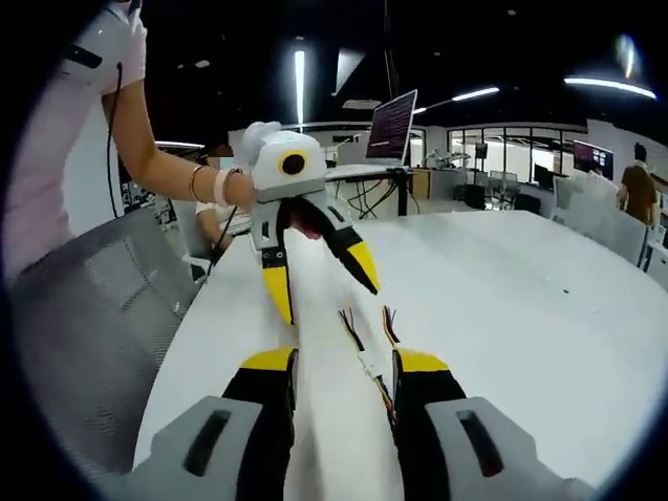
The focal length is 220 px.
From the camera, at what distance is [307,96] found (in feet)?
13.966

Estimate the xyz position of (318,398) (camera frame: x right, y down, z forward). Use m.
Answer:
(-0.014, 0.124, 0.155)

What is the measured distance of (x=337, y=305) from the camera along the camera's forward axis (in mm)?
278

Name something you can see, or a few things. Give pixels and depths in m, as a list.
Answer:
- connector (370, 364): 0.186 m
- open laptop (394, 125): 0.613 m

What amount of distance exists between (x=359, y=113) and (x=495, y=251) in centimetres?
631.0

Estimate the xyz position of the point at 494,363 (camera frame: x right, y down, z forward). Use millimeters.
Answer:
(158, 112, 155)

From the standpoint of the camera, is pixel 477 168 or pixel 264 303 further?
pixel 477 168

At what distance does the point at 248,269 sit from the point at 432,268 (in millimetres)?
329

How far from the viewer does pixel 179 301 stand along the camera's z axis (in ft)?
0.911

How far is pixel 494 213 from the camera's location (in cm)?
68.8

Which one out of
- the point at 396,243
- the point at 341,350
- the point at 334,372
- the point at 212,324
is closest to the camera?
the point at 334,372

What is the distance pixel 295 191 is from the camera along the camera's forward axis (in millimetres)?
222

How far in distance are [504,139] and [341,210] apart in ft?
20.860

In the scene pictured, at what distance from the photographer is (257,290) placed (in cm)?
32.1

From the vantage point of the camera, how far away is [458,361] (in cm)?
17.0

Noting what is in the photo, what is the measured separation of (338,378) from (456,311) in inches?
6.57

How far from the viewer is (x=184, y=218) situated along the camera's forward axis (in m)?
0.922

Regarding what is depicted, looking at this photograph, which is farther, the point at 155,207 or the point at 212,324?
the point at 155,207
